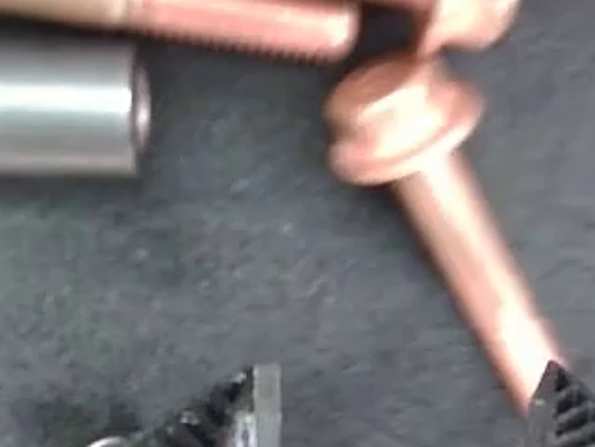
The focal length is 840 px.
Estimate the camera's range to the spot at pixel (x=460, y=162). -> About 124 mm
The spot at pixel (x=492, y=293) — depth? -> About 129 mm
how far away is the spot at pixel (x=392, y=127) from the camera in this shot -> About 112 mm
